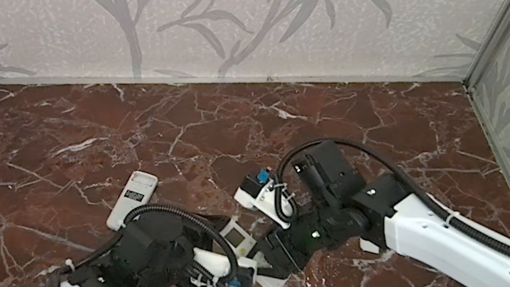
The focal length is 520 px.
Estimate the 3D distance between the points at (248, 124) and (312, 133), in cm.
14.1
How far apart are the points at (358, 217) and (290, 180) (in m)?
0.459
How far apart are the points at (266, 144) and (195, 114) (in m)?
0.178
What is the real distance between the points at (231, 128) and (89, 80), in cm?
37.7
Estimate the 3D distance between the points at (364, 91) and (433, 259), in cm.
72.7
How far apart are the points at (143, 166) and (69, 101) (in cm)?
25.8
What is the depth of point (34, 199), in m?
1.048
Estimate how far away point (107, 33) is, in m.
1.190
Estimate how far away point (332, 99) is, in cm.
122.0
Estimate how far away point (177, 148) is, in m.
1.129
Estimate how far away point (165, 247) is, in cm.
64.6
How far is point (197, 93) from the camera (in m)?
1.233
